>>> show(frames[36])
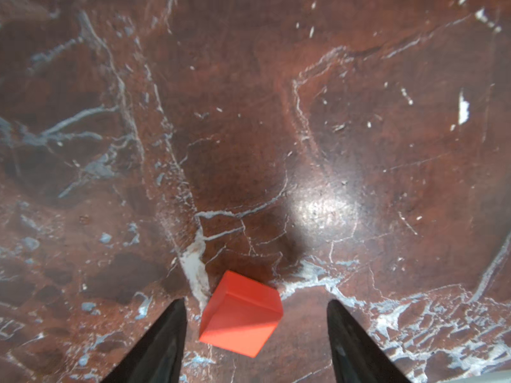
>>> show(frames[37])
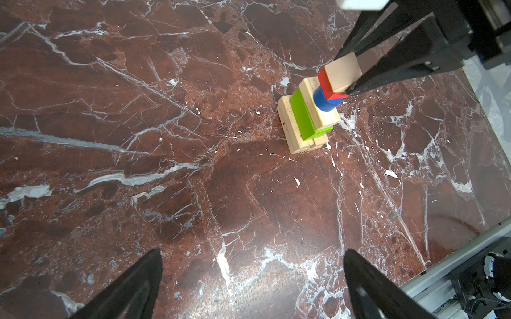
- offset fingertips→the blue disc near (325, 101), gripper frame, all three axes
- right: 83 mm; up: 51 mm; forward: 145 mm
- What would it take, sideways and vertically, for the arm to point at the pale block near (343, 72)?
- right: 90 mm; up: 80 mm
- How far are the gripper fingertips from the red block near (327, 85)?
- 176 mm
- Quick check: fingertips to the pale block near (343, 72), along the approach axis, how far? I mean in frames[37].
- 132 mm
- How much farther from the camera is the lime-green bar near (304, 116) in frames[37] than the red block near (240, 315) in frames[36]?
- 137 mm
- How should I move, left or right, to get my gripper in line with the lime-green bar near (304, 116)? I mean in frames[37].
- right
